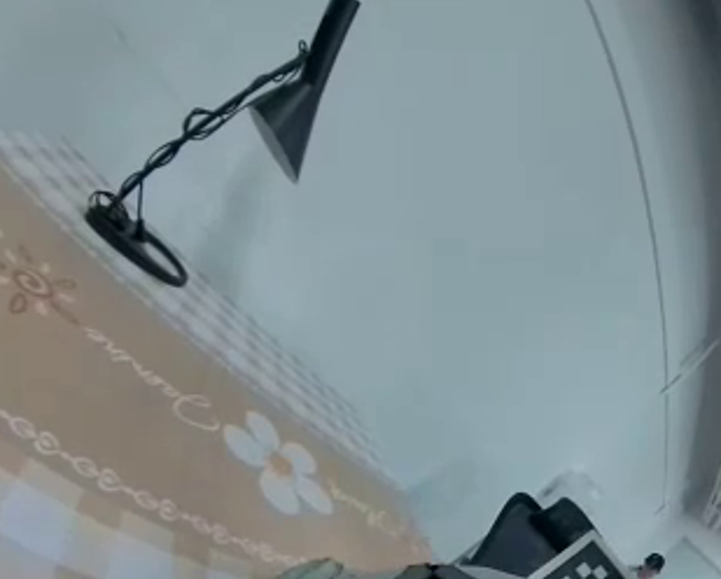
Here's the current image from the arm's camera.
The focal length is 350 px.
- range to the point at 325,108 (metres): 0.808
- distant one of the point at 253,330, the point at 199,365: point at 253,330
- the point at 656,262 depth value (metres): 1.125
- camera-to-point at 486,400 distance (metres): 1.126
- camera range to the point at 486,542 (metres): 0.892
- the point at 477,489 camera range (metres): 1.248
- Euclidean the point at 486,542–the point at 486,400 (metres): 0.495
